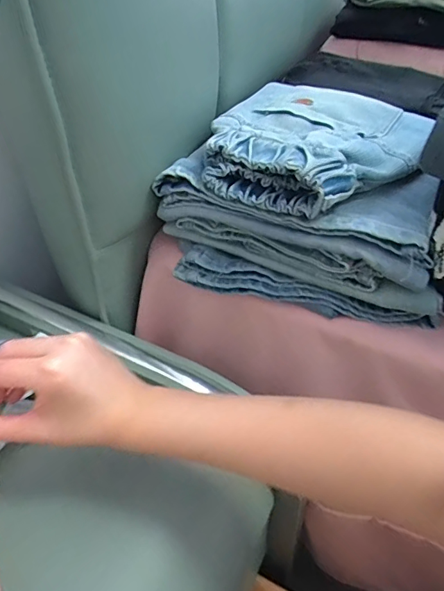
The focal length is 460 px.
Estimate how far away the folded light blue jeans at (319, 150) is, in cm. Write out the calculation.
Edges: (211, 124), (417, 169)
Actual span: about 20.5 cm
Span in the image = sqrt((417 - 211)^2 + (169 - 124)^2) = 211 px
Depth = focal length * actual span / span in the image = 460 * 20.5 / 211 = 44.7 cm
